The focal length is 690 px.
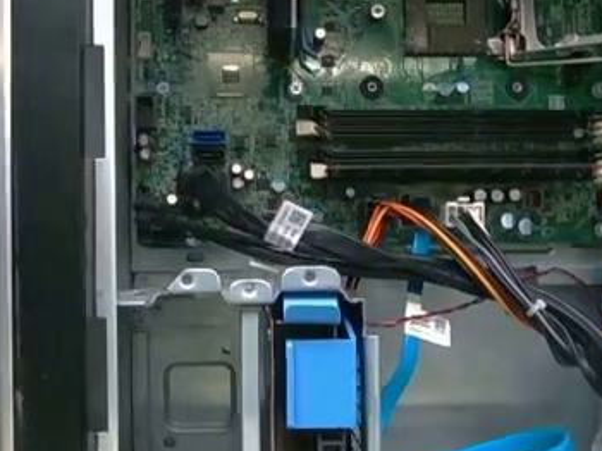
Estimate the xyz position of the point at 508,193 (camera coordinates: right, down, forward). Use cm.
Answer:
(10.4, -1.6, 34.6)

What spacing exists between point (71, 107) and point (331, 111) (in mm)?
175

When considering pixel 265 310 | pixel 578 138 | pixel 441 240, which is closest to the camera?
pixel 265 310

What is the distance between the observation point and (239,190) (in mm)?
340

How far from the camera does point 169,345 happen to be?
0.349m

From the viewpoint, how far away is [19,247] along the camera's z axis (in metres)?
0.181

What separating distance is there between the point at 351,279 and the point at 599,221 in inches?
5.80

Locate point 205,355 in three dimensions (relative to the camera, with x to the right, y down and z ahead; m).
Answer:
(-0.049, 0.067, 0.350)

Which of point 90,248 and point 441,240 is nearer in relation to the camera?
point 90,248

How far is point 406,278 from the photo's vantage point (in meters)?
0.292

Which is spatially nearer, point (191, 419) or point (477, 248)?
point (477, 248)

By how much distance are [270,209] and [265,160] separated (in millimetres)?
24

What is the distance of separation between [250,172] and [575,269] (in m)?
0.175

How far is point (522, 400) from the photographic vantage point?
36.3cm

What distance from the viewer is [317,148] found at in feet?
1.108

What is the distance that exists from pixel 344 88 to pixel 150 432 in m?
0.202

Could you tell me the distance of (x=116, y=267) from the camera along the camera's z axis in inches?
7.48

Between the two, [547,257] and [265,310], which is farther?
[547,257]

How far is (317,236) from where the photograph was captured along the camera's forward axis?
0.275 m

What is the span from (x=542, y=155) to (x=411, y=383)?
134mm

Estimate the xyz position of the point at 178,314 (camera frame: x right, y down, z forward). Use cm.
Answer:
(-6.4, 4.6, 35.0)

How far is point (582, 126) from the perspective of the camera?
0.346m

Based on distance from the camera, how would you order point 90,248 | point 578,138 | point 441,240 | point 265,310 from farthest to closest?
point 578,138, point 441,240, point 265,310, point 90,248
